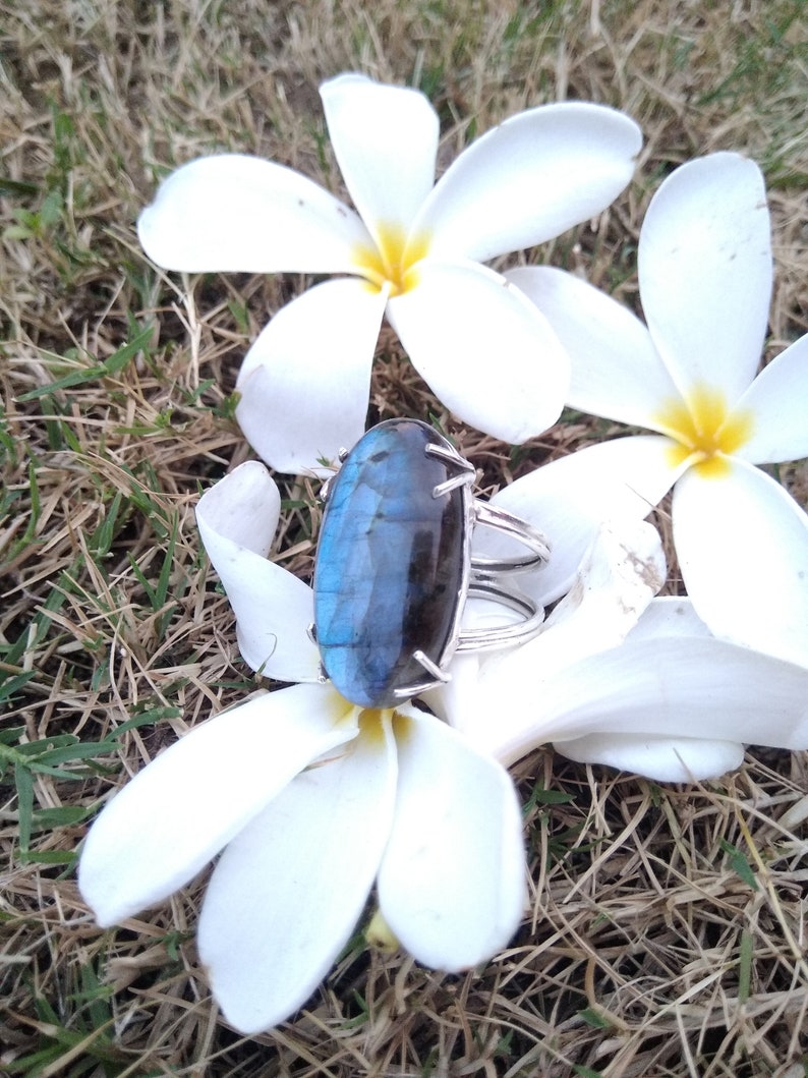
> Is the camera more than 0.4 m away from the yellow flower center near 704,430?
No.
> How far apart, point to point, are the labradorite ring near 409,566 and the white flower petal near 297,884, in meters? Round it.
Just about 0.04 m.
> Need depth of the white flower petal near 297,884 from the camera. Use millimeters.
I'd estimate 154 mm.
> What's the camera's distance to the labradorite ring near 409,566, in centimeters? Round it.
About 16 cm from the camera.
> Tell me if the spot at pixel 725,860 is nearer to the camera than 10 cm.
No.
